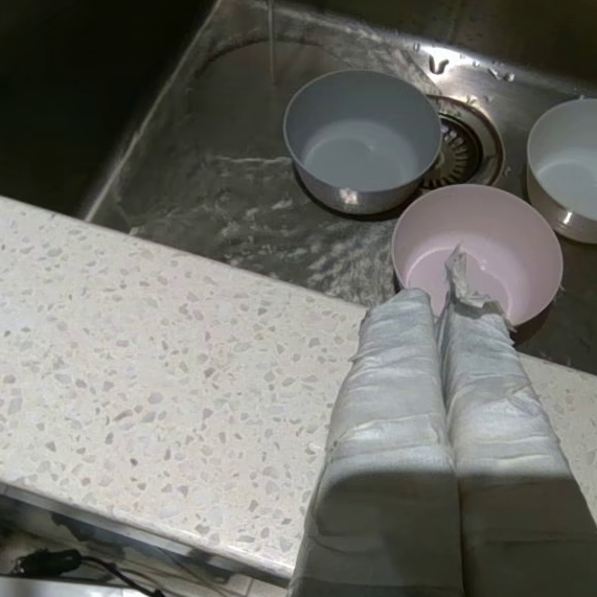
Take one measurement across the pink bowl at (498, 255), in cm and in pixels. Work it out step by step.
Physical size ≈ 12.9 cm
Edges: (392, 242), (562, 263)
Apparent size = √((562 − 392)² + (263 − 242)²) = 171 px
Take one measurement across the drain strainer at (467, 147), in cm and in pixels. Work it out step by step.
Physical size ≈ 5.2 cm
Edges: (441, 144), (502, 151)
Apparent size = √((502 − 441)² + (151 − 144)²) = 61 px
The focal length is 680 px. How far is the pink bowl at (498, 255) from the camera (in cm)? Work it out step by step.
Depth = focal length × physical size ÷ apparent size = 680 × 12.9 ÷ 171 = 51.3 cm
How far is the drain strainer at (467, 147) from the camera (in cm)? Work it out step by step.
Depth = focal length × physical size ÷ apparent size = 680 × 5.2 ÷ 61 = 58.0 cm
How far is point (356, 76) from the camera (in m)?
0.560
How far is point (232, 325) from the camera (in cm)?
23.9
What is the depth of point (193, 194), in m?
0.547
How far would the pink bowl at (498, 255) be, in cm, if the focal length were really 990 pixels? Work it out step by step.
Depth = focal length × physical size ÷ apparent size = 990 × 12.9 ÷ 171 = 74.7 cm
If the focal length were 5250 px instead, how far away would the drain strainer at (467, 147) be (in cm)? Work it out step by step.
Depth = focal length × physical size ÷ apparent size = 5250 × 5.2 ÷ 61 = 447.5 cm
